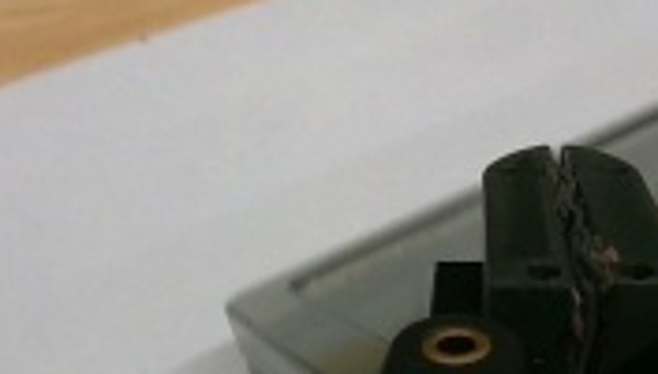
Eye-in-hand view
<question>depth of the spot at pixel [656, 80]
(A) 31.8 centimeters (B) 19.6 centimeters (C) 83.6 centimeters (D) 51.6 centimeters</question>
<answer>A</answer>
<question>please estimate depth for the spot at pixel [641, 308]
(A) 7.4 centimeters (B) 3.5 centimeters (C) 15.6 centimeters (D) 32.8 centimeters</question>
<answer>A</answer>
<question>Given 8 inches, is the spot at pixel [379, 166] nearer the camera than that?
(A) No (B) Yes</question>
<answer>A</answer>
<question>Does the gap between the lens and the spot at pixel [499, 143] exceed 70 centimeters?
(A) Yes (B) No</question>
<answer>B</answer>
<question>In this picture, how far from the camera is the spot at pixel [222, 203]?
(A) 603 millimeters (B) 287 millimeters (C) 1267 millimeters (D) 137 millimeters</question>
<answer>B</answer>
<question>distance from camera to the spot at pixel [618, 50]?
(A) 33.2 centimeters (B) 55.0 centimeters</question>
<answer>A</answer>
